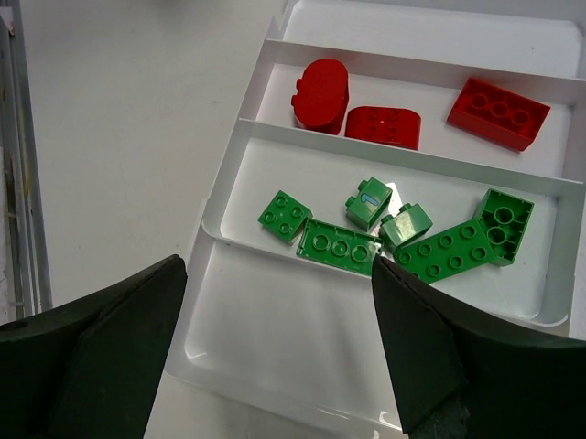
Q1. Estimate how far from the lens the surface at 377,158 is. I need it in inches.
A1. 11.8in

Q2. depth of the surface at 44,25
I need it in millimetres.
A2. 420mm

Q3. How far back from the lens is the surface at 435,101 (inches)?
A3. 12.1in

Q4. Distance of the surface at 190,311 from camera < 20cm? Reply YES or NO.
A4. NO

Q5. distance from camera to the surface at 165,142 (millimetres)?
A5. 352mm

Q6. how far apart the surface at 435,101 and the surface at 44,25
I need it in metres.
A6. 0.451m

